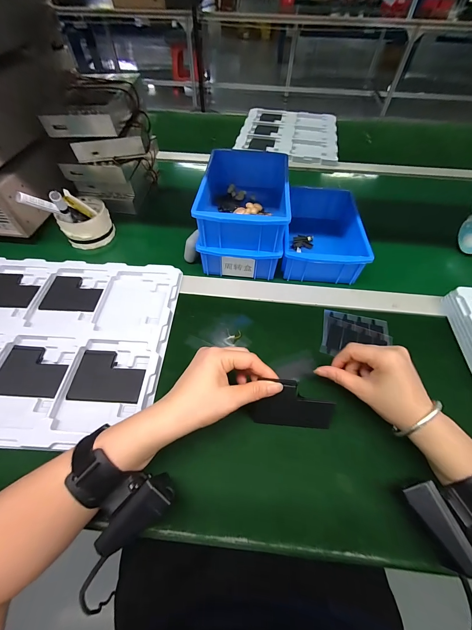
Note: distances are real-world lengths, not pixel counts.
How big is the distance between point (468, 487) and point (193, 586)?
0.343 meters

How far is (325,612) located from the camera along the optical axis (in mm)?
328

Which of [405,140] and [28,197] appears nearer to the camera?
[28,197]

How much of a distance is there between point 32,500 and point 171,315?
243mm

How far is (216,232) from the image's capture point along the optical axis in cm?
36.7

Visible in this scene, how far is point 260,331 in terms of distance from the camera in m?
0.380

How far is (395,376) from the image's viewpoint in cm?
26.5

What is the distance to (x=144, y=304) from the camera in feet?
1.318

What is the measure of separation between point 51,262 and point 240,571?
0.541 meters

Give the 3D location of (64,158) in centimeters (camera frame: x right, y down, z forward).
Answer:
(-33.0, -30.2, 49.8)

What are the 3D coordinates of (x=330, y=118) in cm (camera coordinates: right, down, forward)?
(30.5, -63.5, 83.5)

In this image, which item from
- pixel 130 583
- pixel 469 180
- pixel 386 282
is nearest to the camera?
pixel 130 583

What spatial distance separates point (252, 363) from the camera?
0.271 meters

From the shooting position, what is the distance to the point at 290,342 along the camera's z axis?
0.374 meters

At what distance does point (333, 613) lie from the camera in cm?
33.1

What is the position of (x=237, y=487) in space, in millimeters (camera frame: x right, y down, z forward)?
(1, 184, 275)

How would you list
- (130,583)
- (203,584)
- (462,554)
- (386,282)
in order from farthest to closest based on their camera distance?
1. (386,282)
2. (130,583)
3. (203,584)
4. (462,554)

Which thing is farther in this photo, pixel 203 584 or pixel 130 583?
pixel 130 583

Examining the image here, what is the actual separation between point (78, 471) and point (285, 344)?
0.270 m

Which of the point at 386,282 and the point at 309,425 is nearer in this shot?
the point at 309,425

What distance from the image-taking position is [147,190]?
0.592 m

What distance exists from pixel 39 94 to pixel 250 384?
0.590m

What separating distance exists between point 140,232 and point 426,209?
0.624 m
